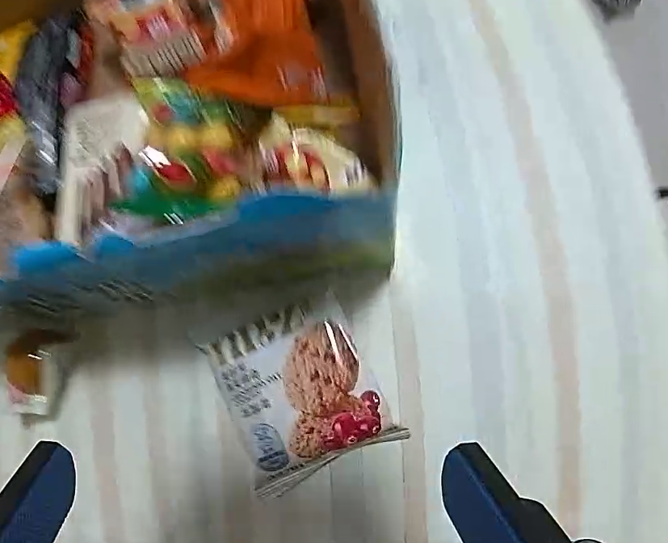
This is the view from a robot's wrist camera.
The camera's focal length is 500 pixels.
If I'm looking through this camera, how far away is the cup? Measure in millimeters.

The camera can't see the cup from here.

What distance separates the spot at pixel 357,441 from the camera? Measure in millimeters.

About 230 mm.

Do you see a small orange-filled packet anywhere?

Yes.

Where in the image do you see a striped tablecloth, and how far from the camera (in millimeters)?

503,166, 263 mm

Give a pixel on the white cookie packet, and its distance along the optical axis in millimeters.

309,393, 230 mm

